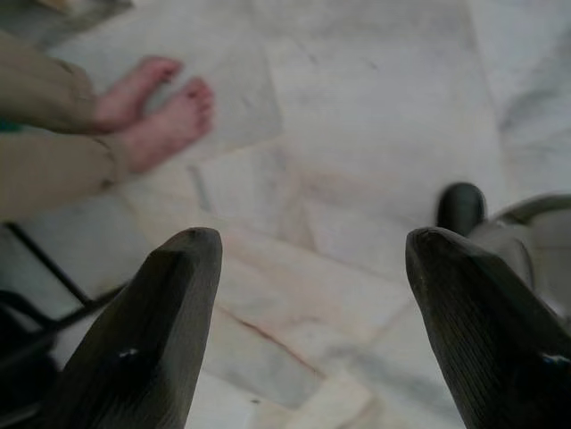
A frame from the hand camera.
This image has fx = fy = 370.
Need depth of the surface at 355,98 from the camera. In inches, please. Return JSON.
=> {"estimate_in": 24.3}
Nearer to camera: the surface at 359,172, or the surface at 130,52? Return JSON.
=> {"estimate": "surface at 359,172"}
the camera and the surface at 268,83 less than 10 in apart? Return JSON.
=> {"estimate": false}
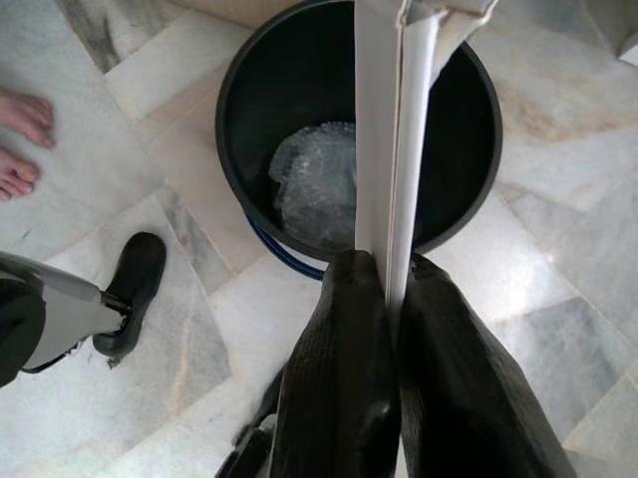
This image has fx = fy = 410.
Need depth of the surface at 554,299 from the camera. In inches, please. Return JSON.
=> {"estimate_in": 26.9}
the camera and the surface at 542,276 less than 10 in apart? Return JSON.
=> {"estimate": false}
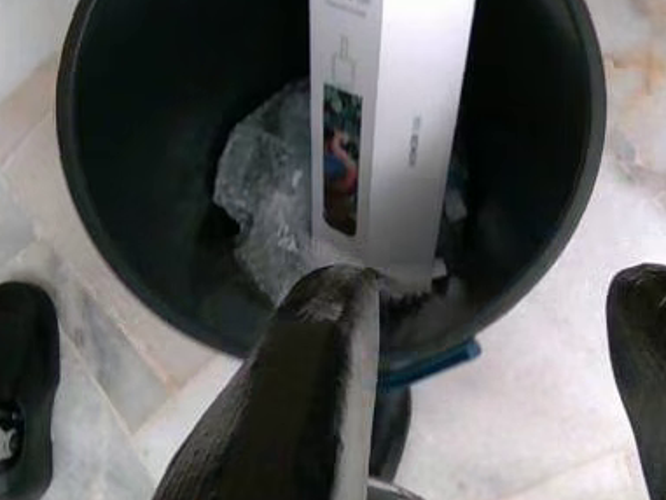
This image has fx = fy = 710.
Need depth of the surface at 25,385 from the camera. In inches, please. Return JSON.
=> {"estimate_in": 24.2}
the camera and the surface at 217,173 less than 40 in apart? Return JSON.
=> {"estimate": true}
